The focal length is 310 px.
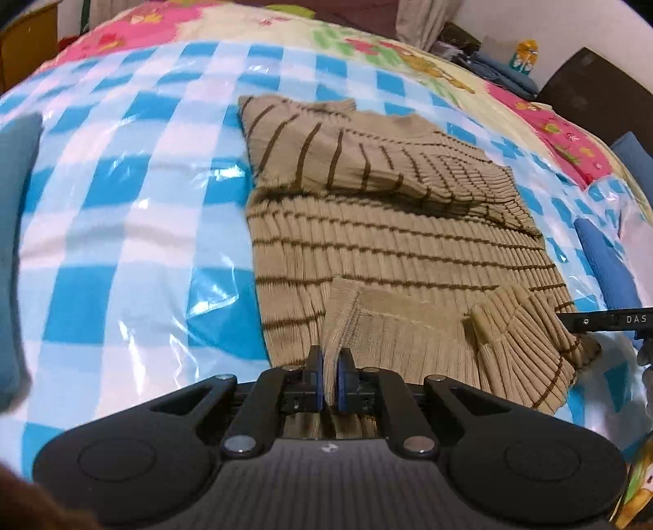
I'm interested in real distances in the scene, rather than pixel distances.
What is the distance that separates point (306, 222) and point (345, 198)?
53 millimetres

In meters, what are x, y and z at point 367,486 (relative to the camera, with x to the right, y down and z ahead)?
(0.007, 0.038, 0.047)

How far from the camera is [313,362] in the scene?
12.1 centimetres

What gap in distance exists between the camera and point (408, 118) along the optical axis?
0.380 m

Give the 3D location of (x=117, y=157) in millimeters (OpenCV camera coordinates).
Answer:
(-184, -109, 198)

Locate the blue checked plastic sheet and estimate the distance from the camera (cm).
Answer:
(123, 228), 17.4 cm

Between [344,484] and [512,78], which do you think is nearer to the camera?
[344,484]

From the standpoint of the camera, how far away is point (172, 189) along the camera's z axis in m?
0.199

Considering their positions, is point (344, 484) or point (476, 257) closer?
point (344, 484)

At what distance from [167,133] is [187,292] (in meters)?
0.168

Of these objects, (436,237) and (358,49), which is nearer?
(436,237)

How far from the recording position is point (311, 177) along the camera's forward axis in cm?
23.4

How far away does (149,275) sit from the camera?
0.165 metres

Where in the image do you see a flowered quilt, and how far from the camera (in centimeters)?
(367,45), 66.1 centimeters

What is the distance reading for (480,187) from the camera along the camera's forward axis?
30.6 cm

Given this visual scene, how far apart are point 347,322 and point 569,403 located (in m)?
0.246

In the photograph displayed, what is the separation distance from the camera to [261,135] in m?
0.233

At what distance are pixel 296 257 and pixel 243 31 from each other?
636 mm

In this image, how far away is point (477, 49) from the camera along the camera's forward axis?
132.4cm
